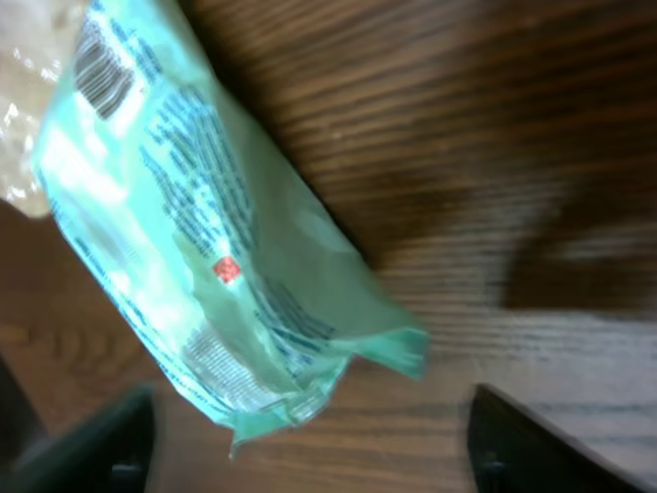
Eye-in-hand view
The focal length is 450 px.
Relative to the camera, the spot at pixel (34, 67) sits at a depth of 5.5 inches.
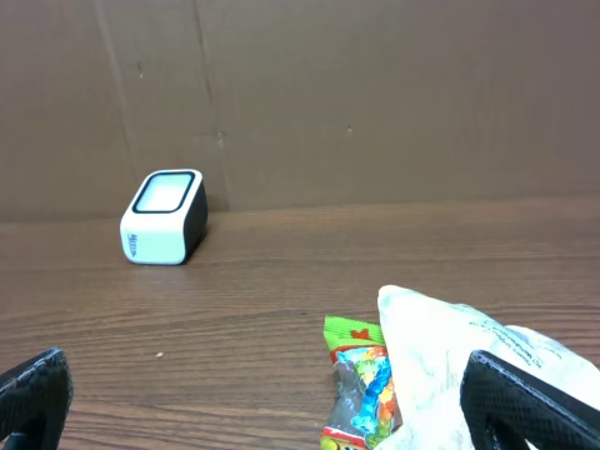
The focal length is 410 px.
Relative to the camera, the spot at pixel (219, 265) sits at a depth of 19.6 inches.
